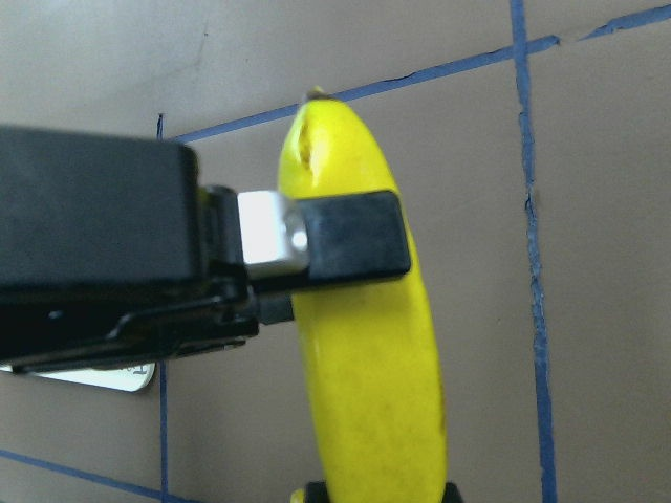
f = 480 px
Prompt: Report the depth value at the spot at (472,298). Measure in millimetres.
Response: The estimated depth of the spot at (472,298) from the camera is 375 millimetres.

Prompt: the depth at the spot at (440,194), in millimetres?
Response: Along the camera's viewing axis, the spot at (440,194) is 392 millimetres out.

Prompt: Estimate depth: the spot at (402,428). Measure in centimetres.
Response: From where the picture was taken, the spot at (402,428) is about 12.7 centimetres away.

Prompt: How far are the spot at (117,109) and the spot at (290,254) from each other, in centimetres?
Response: The direct distance between the spot at (117,109) and the spot at (290,254) works out to 58.3 centimetres.

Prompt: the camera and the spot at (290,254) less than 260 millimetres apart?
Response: Yes.

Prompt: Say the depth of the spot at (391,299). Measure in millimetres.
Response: Measured from the camera, the spot at (391,299) is 132 millimetres away.

